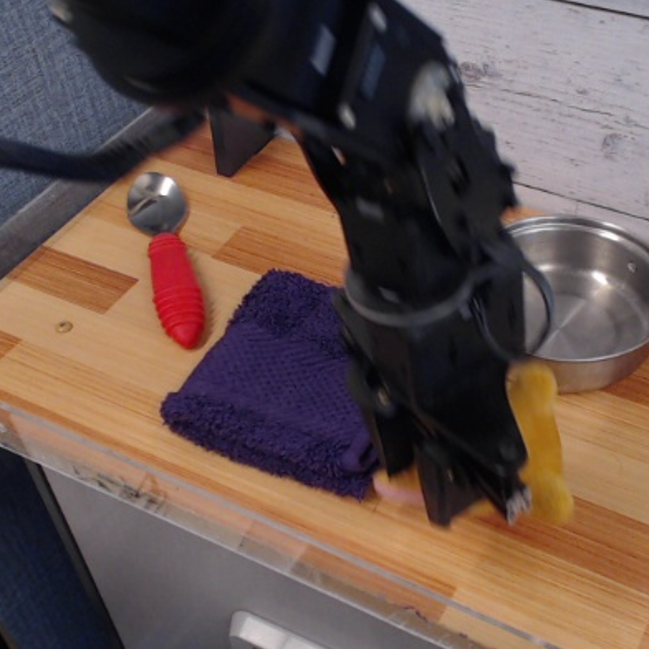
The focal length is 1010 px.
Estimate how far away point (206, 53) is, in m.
0.176
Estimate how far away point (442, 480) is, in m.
0.333
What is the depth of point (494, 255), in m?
0.307
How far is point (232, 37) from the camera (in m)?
0.176
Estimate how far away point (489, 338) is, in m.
0.325
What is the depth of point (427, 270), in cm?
28.4
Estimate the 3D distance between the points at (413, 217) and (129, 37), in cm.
10.4
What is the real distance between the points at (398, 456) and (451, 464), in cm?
6.3
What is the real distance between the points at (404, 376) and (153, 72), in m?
0.157
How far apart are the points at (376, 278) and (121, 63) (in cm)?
12.5
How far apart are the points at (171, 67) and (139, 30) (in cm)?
0.9
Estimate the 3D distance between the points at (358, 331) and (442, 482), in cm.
6.0
